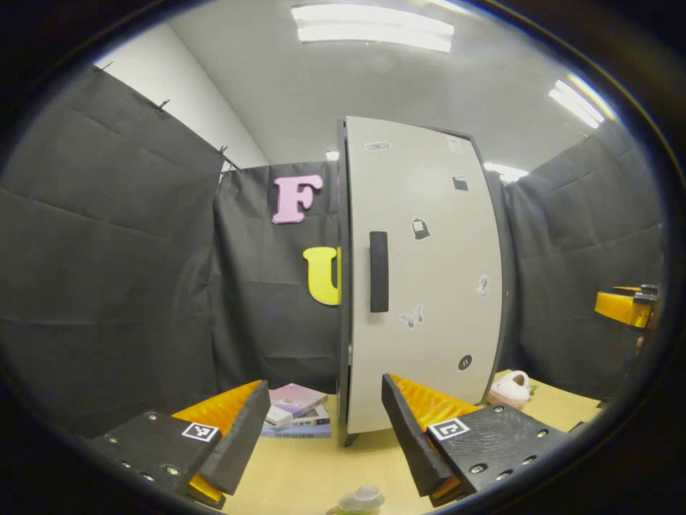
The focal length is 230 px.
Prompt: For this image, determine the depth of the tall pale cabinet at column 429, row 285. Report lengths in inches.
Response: 18.7

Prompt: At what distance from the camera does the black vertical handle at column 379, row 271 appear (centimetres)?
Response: 45.2

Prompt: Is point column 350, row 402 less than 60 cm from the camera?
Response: Yes

